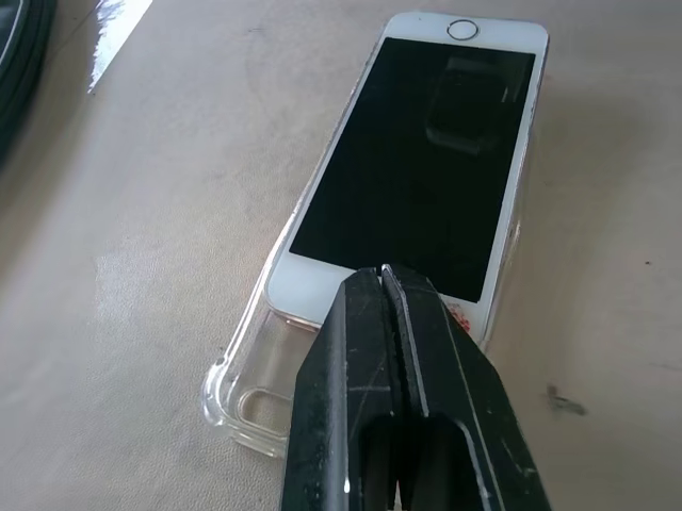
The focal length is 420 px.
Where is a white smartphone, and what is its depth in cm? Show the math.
Location: (412, 186)
Endpoints: (326, 150), (514, 196)
Span in pixels = √((514 − 326)² + (196 − 150)²) = 194 px
Physical span ≈ 5.6 cm
Distance from the camera = focal length × physical span ÷ span in pixels = 420 × 5.6 ÷ 194 = 12.1 cm
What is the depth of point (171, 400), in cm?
10.1
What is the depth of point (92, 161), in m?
0.15
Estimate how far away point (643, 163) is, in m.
0.12
